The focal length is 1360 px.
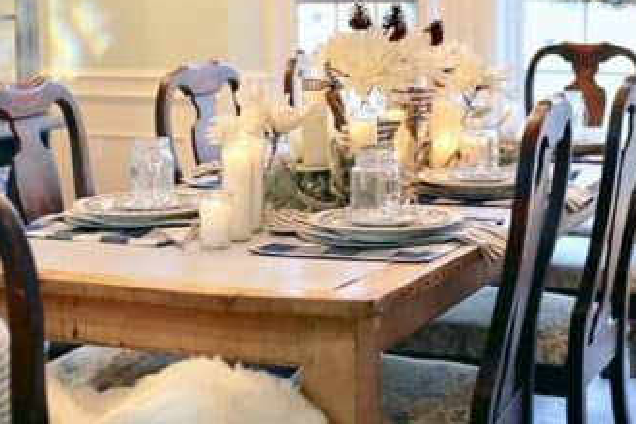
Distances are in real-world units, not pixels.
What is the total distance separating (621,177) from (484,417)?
0.71 meters

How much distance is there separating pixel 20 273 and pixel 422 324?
99cm

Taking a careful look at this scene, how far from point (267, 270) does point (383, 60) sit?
0.82 metres

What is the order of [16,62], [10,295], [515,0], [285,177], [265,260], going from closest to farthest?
[10,295]
[265,260]
[285,177]
[16,62]
[515,0]

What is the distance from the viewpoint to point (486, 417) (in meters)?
2.71

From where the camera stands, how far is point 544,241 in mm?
2837

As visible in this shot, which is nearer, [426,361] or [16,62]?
[426,361]

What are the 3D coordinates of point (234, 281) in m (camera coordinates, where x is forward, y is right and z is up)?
(2.48, -0.15, -0.12)

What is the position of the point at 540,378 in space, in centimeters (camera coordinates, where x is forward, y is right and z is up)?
(323, 53, -39)

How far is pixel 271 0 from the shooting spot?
223 inches

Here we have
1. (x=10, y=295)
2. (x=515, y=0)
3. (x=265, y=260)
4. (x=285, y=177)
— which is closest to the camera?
(x=10, y=295)

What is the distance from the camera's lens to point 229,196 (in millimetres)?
2860

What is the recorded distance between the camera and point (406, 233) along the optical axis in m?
2.79

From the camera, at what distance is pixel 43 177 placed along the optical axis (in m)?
3.37

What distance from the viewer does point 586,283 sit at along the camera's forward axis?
3.12 metres

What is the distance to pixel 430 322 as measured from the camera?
297cm

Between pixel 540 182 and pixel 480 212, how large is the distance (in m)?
0.49

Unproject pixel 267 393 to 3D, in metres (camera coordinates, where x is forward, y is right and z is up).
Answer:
(2.29, -0.08, -0.30)

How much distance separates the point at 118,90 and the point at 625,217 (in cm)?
298

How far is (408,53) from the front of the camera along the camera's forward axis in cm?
324

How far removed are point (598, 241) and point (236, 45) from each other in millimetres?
2813

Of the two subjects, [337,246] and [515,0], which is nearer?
[337,246]
